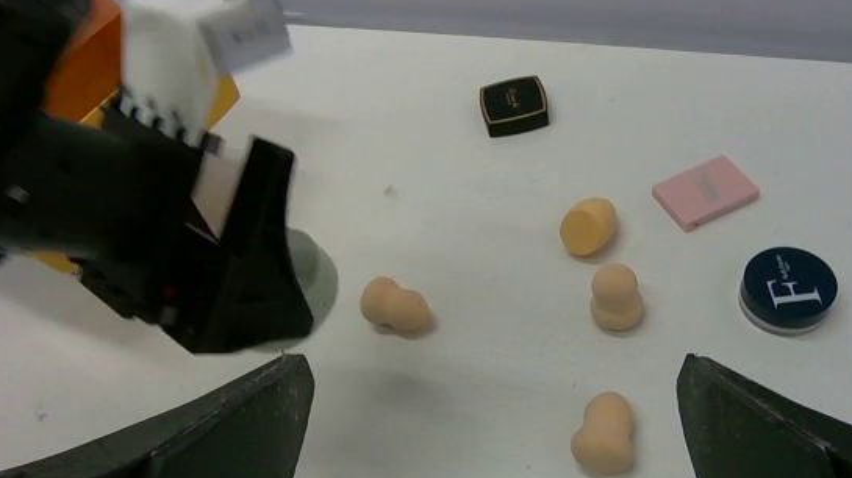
Of the statements the sponge is nearer or the black square compact @ (x=513, y=105) is nearer, regarding closeness to the lens, which one holds?
The sponge is nearer.
Pushing the sponge in a straight line until it touches the dark round compact @ (x=790, y=289): which way does the sponge travel in the camera's view, left or right?
Right.
Reading the image line by line, starting at the top like a page of text, which of the black square compact @ (x=513, y=105) or the sponge comes later?
The sponge.
Which has less clearance from the photo's bottom edge, the sponge or the dark round compact @ (x=790, y=289)?
The sponge.
I want a half-size crop that includes the dark round compact @ (x=790, y=289). Which half do I discard, left or right?
Left.
If a background remover erased everything farther away than the nearer of the sponge and the black square compact @ (x=513, y=105), would the sponge be erased?
No.
